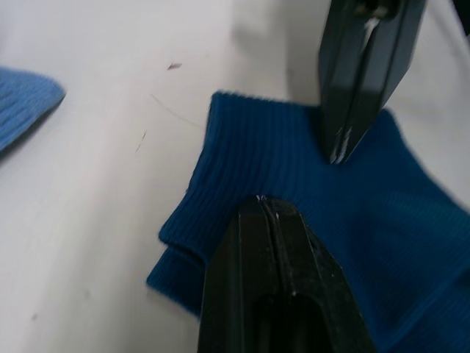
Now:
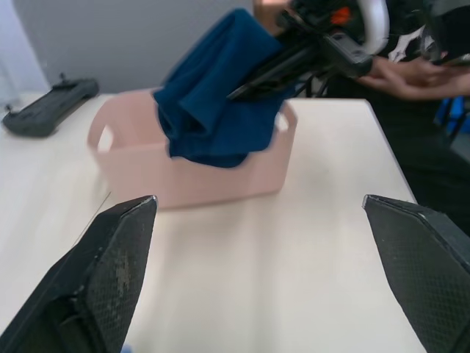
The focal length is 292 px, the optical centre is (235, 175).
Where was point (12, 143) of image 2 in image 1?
out of view
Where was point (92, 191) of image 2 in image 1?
out of view
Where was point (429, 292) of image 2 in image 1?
on the gripper
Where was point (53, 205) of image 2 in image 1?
out of view
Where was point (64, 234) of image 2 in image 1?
out of view
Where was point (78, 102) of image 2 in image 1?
out of view
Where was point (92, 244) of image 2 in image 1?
on the gripper
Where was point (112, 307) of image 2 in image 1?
on the gripper
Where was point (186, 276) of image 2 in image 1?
out of view
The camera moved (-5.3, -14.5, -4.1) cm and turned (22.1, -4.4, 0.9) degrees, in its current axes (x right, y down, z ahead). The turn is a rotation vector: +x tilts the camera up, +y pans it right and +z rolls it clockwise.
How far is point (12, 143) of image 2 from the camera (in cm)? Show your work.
Match in image 1: out of view, so can't triangulate
Depth ≈ 53.1 cm
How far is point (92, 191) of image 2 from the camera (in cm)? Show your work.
Match in image 1: out of view, so can't triangulate
Depth ≈ 39.7 cm
